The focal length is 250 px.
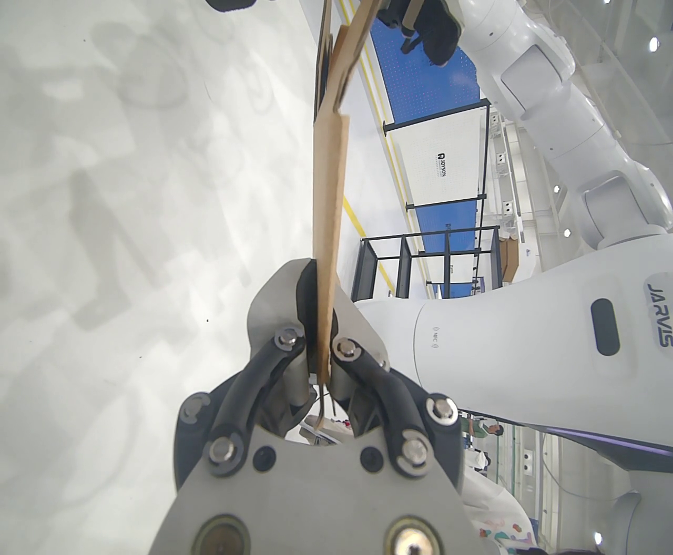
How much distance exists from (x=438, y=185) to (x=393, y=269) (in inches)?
58.92

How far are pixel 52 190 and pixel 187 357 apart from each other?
6.45 inches

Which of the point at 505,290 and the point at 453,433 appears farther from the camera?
the point at 505,290

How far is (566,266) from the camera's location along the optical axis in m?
0.357

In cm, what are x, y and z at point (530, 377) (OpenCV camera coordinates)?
(29.0, 13.2, 33.4)

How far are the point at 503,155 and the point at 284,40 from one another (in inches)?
199.32

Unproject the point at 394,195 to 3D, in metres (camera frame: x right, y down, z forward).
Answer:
(0.994, -1.183, 3.405)

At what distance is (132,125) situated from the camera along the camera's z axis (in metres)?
0.193

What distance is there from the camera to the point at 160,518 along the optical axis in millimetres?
200

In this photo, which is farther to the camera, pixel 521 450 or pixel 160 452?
pixel 521 450

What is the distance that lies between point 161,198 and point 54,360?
144 millimetres

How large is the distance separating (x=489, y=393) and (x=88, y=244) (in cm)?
52.3

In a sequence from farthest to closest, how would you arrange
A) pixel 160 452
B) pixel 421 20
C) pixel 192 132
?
pixel 192 132 > pixel 160 452 > pixel 421 20

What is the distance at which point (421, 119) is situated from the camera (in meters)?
2.894

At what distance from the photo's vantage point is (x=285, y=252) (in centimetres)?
39.0

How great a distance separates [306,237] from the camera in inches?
17.55

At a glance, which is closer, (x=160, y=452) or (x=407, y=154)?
(x=160, y=452)

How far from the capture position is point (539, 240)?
175.47 inches

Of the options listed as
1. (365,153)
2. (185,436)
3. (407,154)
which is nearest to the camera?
(185,436)

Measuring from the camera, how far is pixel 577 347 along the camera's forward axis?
0.951 ft

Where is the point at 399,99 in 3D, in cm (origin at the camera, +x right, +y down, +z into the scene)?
(89.5, -208.4, 278.6)

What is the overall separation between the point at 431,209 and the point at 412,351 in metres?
3.983

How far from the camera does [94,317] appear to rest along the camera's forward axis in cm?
17.1
